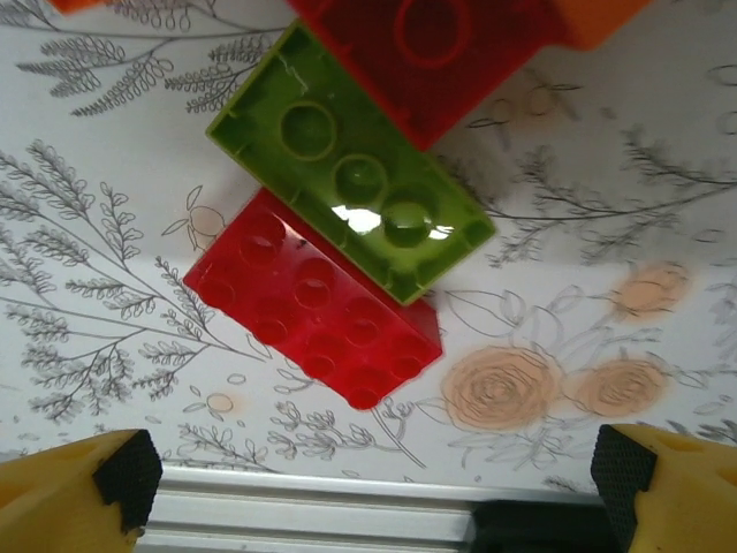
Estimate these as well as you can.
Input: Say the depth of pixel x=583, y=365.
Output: 14.6 cm.
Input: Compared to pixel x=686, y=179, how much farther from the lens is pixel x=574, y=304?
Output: 2.0 cm.
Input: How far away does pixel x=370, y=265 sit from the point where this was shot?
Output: 11.3 cm.
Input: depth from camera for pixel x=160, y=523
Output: 19.6 cm.
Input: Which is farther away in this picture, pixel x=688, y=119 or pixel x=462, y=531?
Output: Pixel x=462, y=531.
